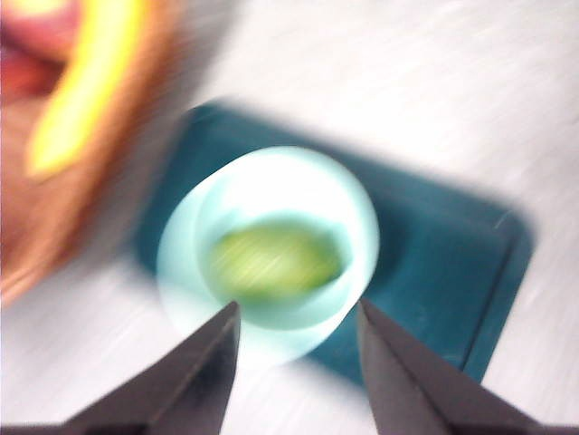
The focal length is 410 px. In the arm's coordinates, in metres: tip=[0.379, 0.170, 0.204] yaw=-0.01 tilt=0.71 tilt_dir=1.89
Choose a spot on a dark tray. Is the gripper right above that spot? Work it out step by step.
Dark tray: at (455, 251)
Where the gripper would land: (361, 329)
Gap right in the image: about 0.065 m
Gap up in the image: about 0.051 m
Image right, in the arm's axes = (cos(yaw), sin(yaw)) = (cos(-0.01), sin(-0.01)) = (1.000, -0.010)
Image up, in the arm's axes = (-sin(yaw), cos(yaw)) = (0.010, 1.000)
Move = gap right * image right + gap up * image up = 0.065 * (1.000, -0.010) + 0.051 * (0.010, 1.000) = (0.066, 0.050) m
Target = tip + move = (0.379, 0.170) + (0.066, 0.050) = (0.445, 0.220) m
Distance to move = sqrt(0.066^2 + 0.050^2) = 0.083 m
Lined up (within 0.02 m)? 0.083 >= 0.02, so no
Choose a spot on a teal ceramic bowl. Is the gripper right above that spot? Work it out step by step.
Teal ceramic bowl: at (278, 181)
Where the gripper would land: (361, 329)
Gap right in the image: about -0.044 m
Gap up in the image: about 0.091 m
Image right, in the arm's axes = (cos(yaw), sin(yaw)) = (cos(-0.01), sin(-0.01)) = (1.000, -0.010)
Image up, in the arm's axes = (-sin(yaw), cos(yaw)) = (0.010, 1.000)
Move = gap right * image right + gap up * image up = -0.044 * (1.000, -0.010) + 0.091 * (0.010, 1.000) = (-0.043, 0.091) m
Target = tip + move = (0.379, 0.170) + (-0.043, 0.091) = (0.336, 0.261) m
Distance to move = sqrt((-0.043)^2 + 0.091^2) = 0.101 m
Lined up (within 0.02 m)? 0.101 >= 0.02, so no
